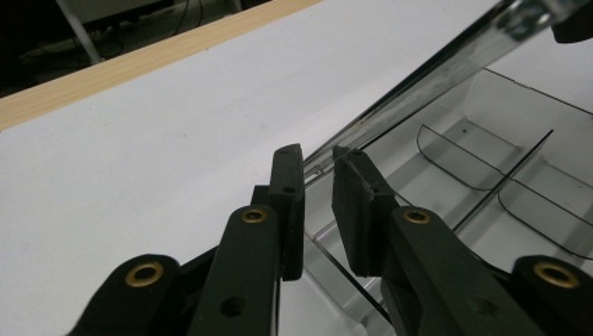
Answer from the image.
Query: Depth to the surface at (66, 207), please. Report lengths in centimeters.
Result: 20.3 centimeters.
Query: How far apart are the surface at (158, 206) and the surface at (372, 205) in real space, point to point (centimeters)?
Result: 16.7 centimeters.
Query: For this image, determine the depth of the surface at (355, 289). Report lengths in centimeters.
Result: 12.1 centimeters.
